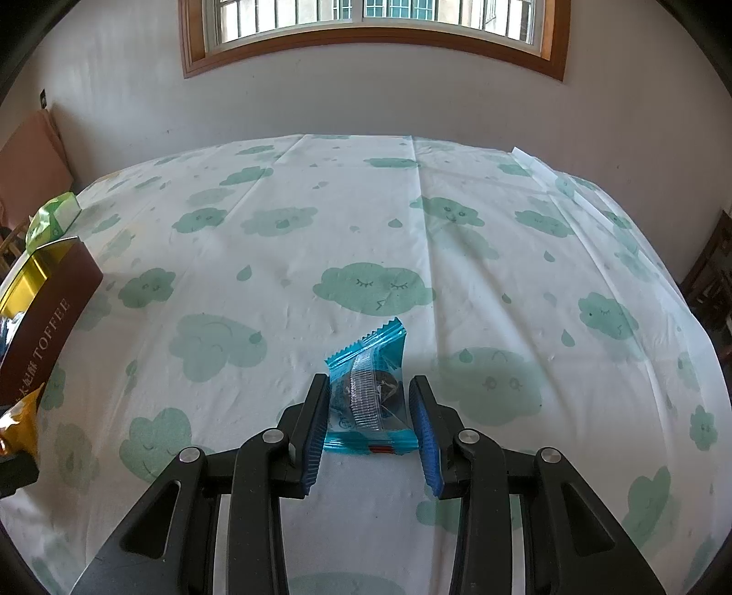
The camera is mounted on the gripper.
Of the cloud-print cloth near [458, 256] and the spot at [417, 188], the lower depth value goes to the cloud-print cloth near [458, 256].
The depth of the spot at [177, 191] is 28.9 centimetres.
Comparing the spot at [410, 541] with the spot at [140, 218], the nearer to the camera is the spot at [410, 541].
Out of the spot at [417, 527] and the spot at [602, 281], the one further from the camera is the spot at [602, 281].
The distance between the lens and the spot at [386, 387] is 10.0 centimetres.
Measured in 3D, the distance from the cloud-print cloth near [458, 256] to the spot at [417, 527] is 17.0 centimetres.
